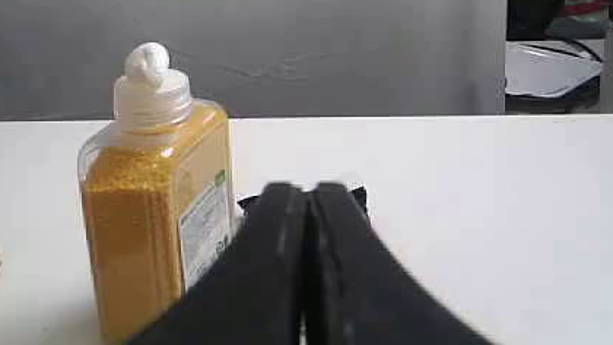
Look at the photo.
With col = 1 - int(2 * x / width), which index would the yellow bottle at pixel 156,201 get, column 0 or column 1? column 1
Suppose someone pokes the yellow bottle at pixel 156,201 so it slides left in the picture; does it go away from the centre or toward the centre of the frame? away from the centre
